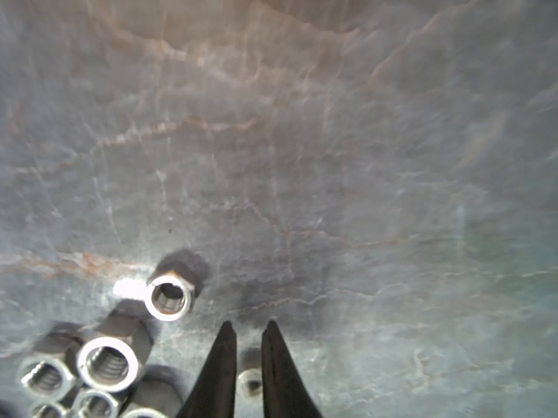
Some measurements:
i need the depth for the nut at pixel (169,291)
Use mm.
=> 97 millimeters.
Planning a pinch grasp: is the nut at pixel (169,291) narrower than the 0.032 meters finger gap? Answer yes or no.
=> Yes.
